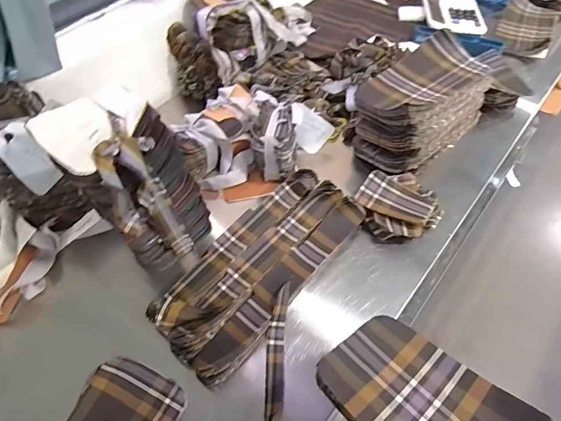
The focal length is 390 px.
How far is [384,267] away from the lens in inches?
26.08

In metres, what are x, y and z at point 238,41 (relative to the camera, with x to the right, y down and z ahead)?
(-0.098, -0.394, 0.901)

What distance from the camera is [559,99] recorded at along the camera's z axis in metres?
1.34

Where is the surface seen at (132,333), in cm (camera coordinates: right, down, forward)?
(-26.7, 22.1, 71.5)

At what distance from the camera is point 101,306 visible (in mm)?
703

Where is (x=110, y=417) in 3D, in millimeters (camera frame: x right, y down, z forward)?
(-227, 276, 534)

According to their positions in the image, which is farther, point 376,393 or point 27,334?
point 27,334

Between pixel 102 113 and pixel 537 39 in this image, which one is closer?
pixel 102 113

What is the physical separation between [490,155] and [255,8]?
60.2cm

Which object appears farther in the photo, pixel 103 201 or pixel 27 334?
pixel 27 334

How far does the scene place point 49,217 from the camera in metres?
0.72

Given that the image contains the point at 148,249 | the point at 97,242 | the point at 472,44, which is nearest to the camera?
the point at 148,249

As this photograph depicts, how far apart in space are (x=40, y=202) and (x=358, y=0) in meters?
1.05

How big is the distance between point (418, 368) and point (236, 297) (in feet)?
0.92

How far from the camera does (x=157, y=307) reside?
1.902ft

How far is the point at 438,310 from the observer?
1.46 m

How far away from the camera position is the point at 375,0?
4.019 feet

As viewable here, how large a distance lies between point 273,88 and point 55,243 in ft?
1.91

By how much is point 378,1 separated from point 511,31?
1.322 feet

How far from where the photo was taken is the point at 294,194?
0.73 m

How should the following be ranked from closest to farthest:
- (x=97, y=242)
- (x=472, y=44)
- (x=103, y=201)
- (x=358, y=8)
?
(x=103, y=201), (x=97, y=242), (x=472, y=44), (x=358, y=8)

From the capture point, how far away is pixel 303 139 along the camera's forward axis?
0.82 metres

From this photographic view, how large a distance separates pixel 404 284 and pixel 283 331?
20.8 cm
